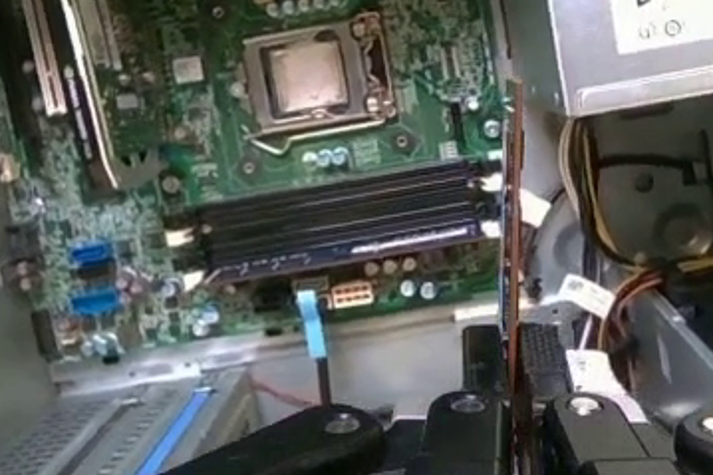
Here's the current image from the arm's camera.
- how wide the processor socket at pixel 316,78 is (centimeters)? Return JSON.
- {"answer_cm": 6.7}
